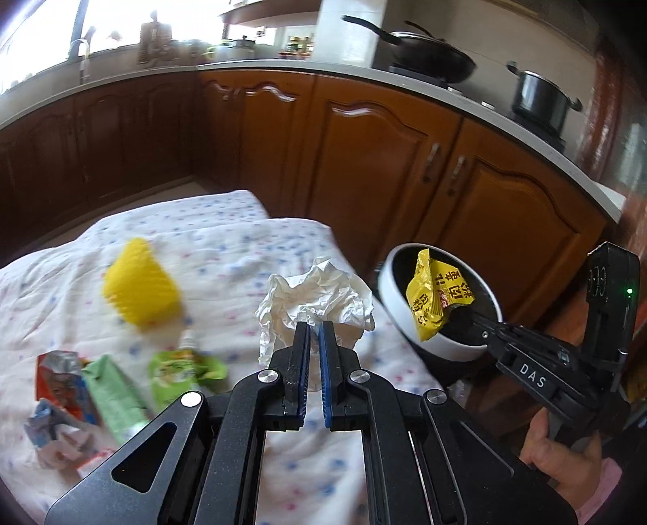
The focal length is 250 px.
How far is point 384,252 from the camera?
0.756 metres

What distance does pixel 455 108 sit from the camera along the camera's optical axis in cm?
42.2

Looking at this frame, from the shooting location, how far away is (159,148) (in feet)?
3.752

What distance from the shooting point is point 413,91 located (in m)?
0.468

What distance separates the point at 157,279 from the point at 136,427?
0.142 m

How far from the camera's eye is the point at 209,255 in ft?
1.026

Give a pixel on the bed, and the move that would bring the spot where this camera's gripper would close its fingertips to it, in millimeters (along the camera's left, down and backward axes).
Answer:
(226, 242), offset (120, -68, -208)

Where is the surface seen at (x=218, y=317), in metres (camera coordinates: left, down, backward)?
(0.099, 0.056, -0.250)

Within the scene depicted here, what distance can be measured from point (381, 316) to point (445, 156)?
18.27 inches

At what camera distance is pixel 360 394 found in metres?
0.072

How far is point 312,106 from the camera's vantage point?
2.236ft

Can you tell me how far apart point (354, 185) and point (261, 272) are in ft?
1.716

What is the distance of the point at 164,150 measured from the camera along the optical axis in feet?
3.852

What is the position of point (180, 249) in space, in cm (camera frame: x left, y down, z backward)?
(18.0, -2.2, -30.9)

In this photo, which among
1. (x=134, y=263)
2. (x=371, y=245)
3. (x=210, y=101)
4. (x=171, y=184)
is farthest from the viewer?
(x=171, y=184)

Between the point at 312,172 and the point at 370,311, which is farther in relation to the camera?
the point at 312,172

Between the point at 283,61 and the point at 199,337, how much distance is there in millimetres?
878

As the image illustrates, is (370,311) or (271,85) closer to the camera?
(370,311)
